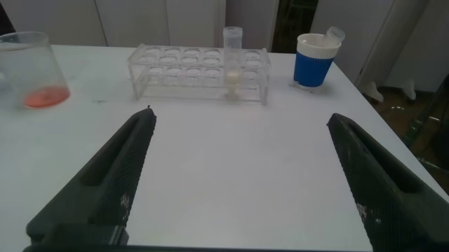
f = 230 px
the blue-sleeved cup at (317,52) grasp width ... 63 millimeters
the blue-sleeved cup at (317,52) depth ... 400 millimeters
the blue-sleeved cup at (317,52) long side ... 103 millimeters
